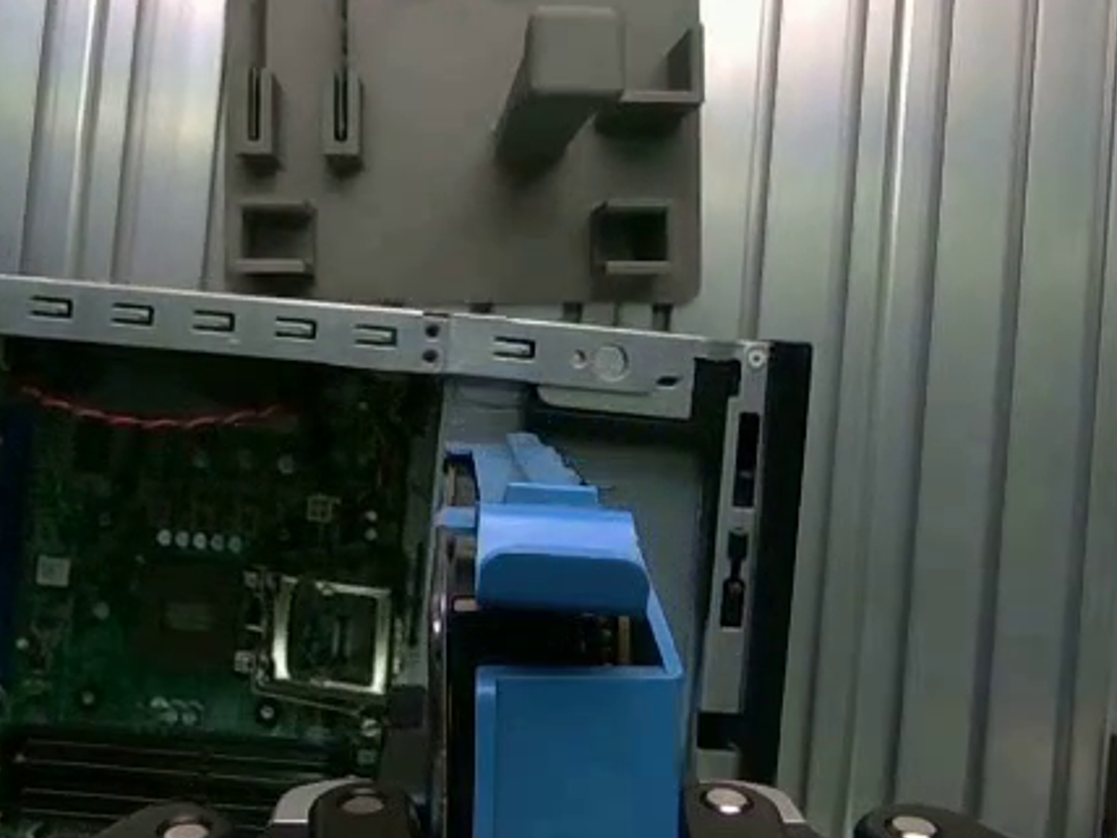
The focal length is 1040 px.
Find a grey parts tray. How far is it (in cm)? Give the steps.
Location: (460, 77)
Edge pixels: (225, 52), (700, 52)
Apparent size = 700 - 225 = 475 px
Physical size ≈ 20.2 cm
Distance from the camera = focal length * physical size / apparent size = 1040 * 20.2 / 475 = 44.2 cm
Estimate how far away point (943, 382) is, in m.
0.466
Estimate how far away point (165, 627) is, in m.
0.430
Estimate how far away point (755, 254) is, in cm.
46.5
